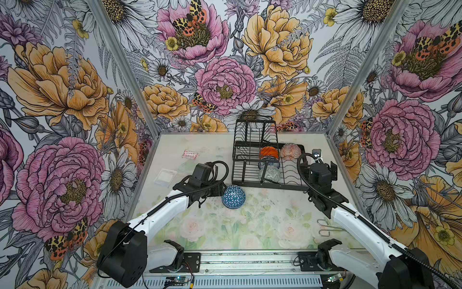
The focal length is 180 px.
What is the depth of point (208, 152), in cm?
114.2
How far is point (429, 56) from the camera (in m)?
0.638
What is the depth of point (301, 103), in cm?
110.2
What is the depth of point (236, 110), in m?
1.135
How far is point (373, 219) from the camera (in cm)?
90.5
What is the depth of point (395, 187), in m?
0.776
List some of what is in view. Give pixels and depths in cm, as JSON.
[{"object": "metal tongs", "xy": [317, 220], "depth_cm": 86.8}]
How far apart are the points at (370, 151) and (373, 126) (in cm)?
12.9
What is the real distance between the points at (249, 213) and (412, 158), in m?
0.700
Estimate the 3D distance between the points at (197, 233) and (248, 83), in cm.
80.2
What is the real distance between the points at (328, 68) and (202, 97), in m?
0.698
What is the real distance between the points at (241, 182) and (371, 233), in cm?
56.2
